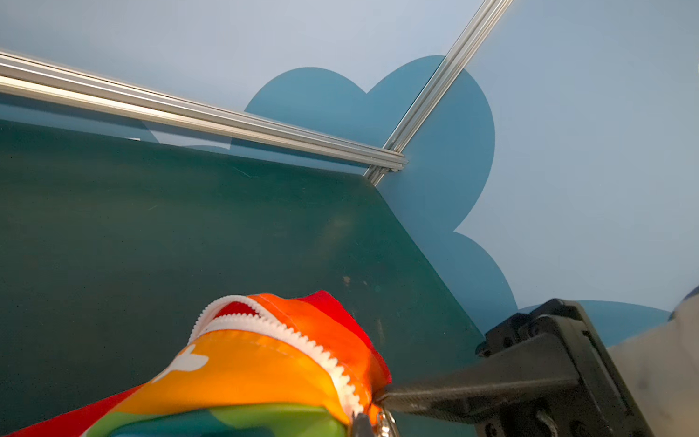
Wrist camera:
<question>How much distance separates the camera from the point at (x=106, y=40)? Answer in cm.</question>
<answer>around 37.5 centimeters</answer>
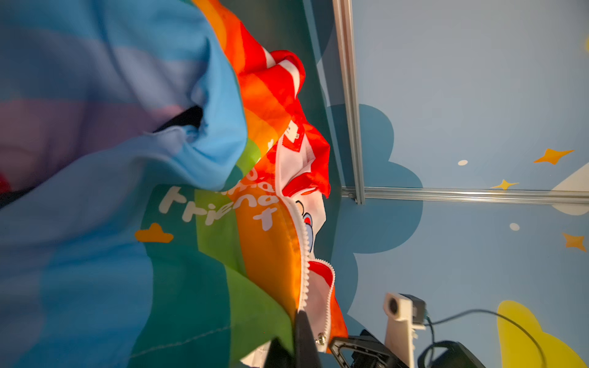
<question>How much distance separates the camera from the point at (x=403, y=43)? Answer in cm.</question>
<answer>around 43.2 centimeters</answer>
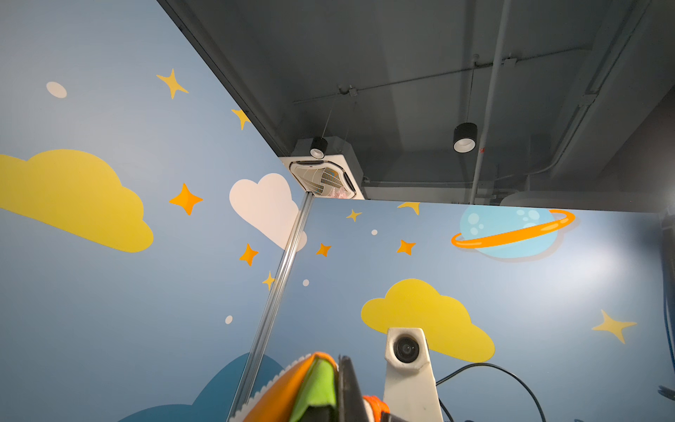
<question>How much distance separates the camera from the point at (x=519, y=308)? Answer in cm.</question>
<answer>around 59.3 centimeters</answer>
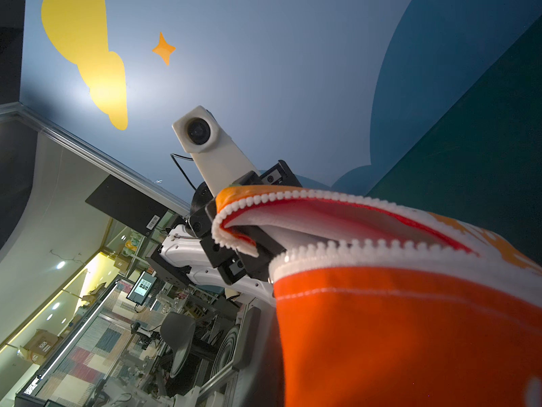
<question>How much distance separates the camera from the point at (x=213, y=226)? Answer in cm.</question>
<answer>around 10.4 centimeters</answer>
